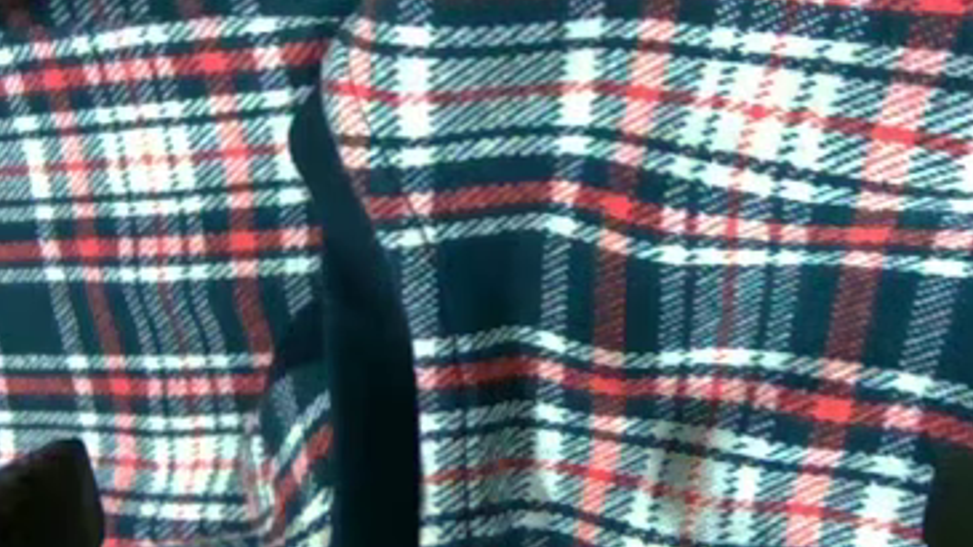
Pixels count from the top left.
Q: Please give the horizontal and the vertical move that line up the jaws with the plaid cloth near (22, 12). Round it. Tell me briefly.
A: 8 cm left and 4 cm up.
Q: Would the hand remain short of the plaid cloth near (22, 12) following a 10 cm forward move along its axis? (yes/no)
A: No.
